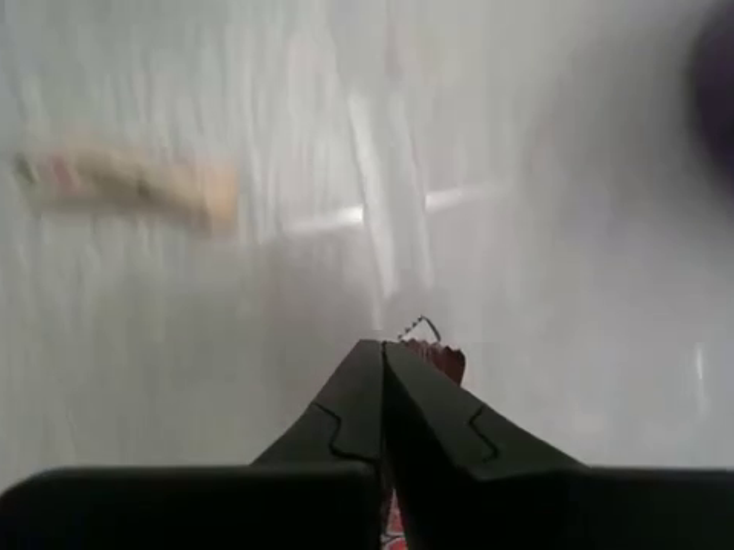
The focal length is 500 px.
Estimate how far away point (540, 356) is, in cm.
19.3
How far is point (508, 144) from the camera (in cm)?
19.0
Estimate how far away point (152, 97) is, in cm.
17.8
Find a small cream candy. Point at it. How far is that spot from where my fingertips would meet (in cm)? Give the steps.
Where the fingertips would meet: pixel (385, 362), depth ~ 10.9 cm
Small cream candy: pixel (81, 176), depth ~ 16.5 cm
Forward = object depth - fingertip depth = 16.5 - 10.9 = 5.6 cm
Right of the fingertips ~ -9.6 cm
Down from the fingertips ~ -5.2 cm
Straight-line distance = sqrt(forward**2 + right**2 + down**2) = sqrt(5.6**2 + (-9.6)**2 + (-5.2)**2) = 12.3 cm
